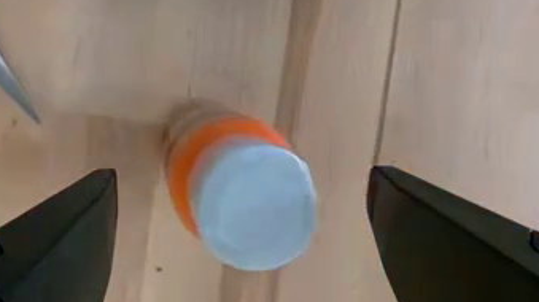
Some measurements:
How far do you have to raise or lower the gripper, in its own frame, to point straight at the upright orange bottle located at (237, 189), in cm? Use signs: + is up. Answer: 0.3
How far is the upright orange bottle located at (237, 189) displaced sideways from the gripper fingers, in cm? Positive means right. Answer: -0.4
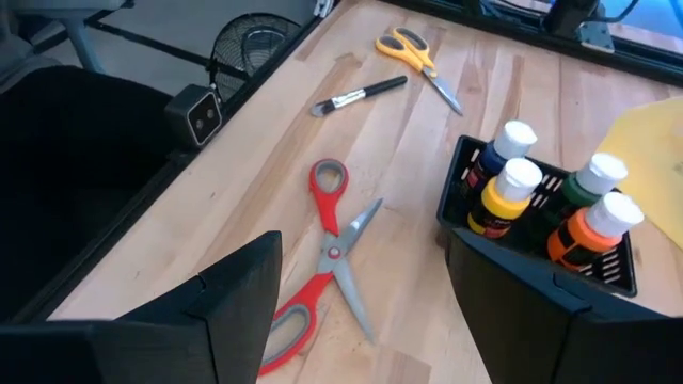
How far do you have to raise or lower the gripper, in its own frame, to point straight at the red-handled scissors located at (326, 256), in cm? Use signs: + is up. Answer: -10.2
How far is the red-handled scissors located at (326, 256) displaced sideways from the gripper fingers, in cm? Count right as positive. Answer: -2.2
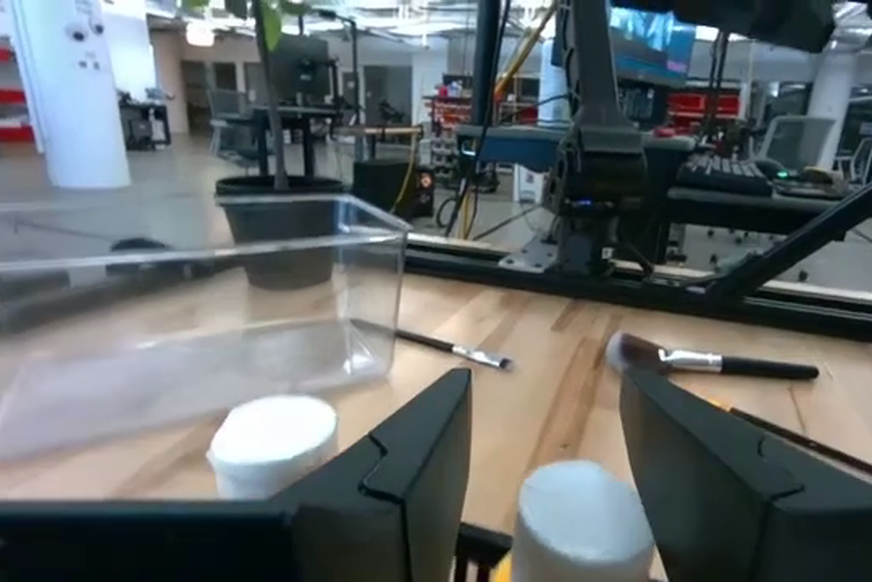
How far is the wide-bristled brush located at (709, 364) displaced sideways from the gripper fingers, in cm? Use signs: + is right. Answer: 13.9
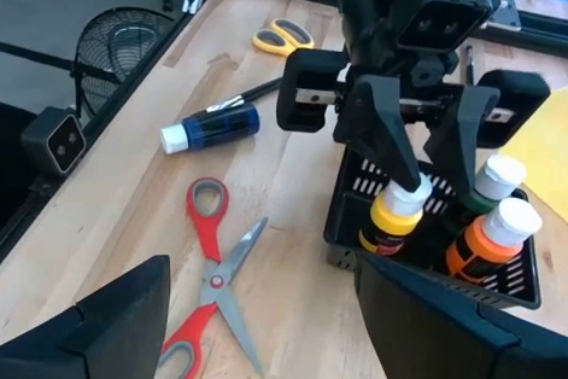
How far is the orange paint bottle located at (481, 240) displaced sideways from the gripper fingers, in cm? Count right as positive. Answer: 15.9
